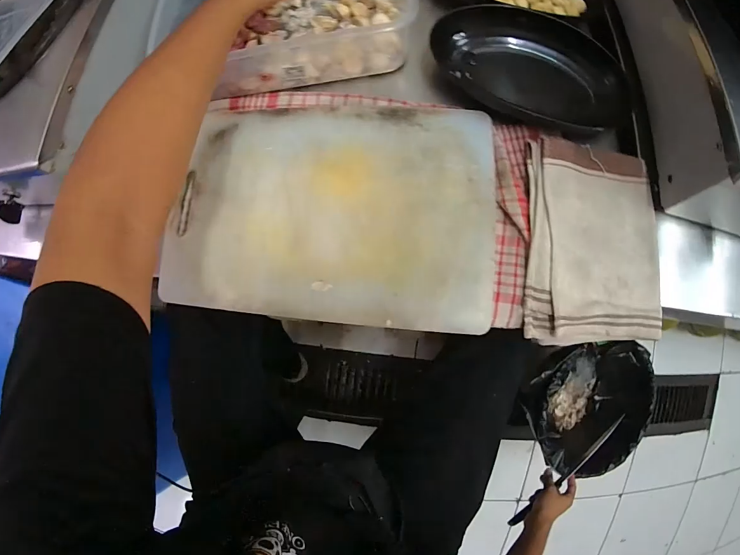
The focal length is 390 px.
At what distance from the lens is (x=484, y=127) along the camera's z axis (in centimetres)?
37.5

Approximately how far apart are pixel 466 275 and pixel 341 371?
0.745 m

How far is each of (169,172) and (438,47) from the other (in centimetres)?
29.8

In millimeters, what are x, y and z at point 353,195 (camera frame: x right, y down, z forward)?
(-15, -80, 377)

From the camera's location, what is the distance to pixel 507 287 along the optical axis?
0.365m

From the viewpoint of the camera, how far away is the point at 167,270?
15.28 inches

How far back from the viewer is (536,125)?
0.374 meters

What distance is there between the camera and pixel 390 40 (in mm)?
375

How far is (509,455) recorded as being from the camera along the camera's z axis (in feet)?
3.119

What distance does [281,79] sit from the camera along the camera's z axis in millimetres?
374

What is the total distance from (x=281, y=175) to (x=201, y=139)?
0.111 metres

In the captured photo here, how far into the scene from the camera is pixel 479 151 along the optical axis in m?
0.370

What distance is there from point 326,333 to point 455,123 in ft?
2.519

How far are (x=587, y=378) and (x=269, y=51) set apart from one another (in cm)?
101.6

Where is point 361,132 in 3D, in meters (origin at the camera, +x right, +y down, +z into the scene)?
(-0.005, -0.148, 0.381)

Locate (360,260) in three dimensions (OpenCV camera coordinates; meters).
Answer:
(-0.009, -0.016, 0.373)

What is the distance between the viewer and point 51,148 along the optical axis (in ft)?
0.854

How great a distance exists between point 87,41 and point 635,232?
619 millimetres
